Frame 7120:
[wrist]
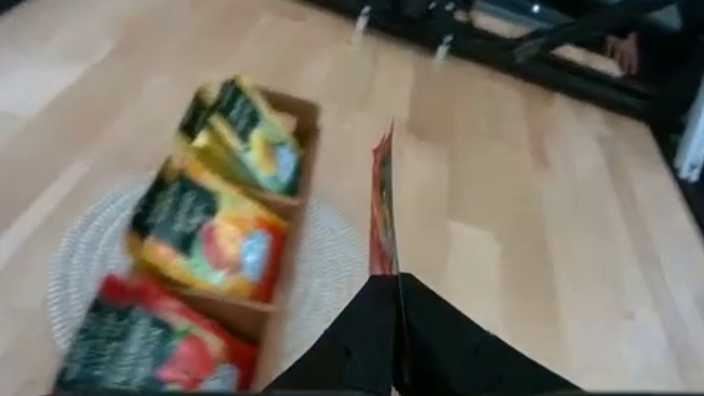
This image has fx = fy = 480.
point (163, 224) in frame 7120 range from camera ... 23 cm.
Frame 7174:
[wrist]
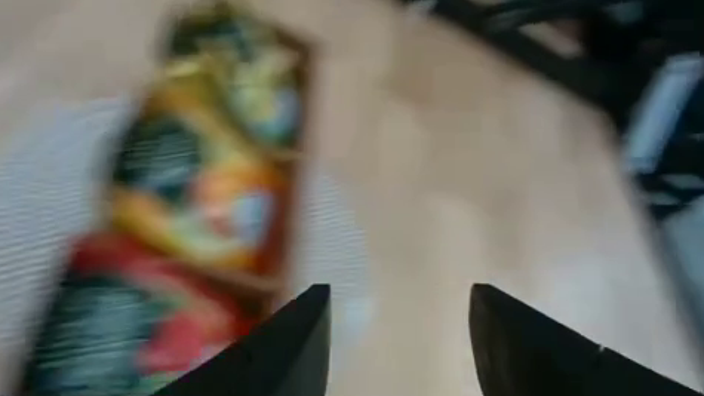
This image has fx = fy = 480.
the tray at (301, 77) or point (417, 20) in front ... The tray at (301, 77).
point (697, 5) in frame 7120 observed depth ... 57 cm.
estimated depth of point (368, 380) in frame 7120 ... 6 cm.
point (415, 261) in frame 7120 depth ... 36 cm.
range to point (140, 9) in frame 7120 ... 50 cm.
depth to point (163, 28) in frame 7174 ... 34 cm.
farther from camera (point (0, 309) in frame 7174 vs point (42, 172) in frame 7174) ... Point (42, 172) in frame 7174.
